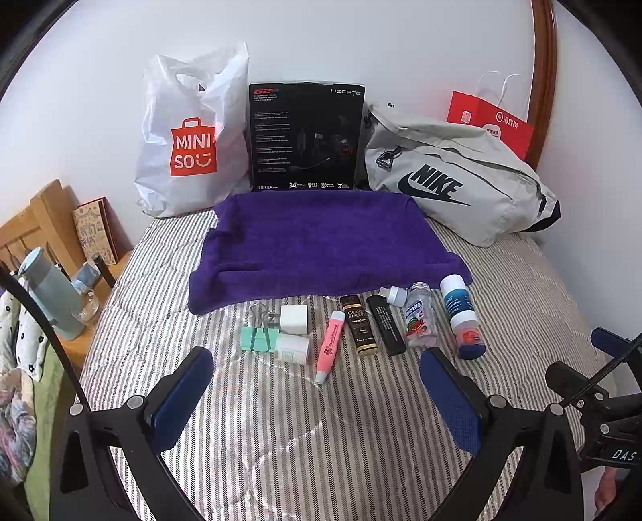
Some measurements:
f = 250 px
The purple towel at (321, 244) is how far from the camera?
36.5cm
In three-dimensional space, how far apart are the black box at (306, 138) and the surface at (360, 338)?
36.3cm
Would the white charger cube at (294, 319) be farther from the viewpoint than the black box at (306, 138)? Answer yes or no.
No
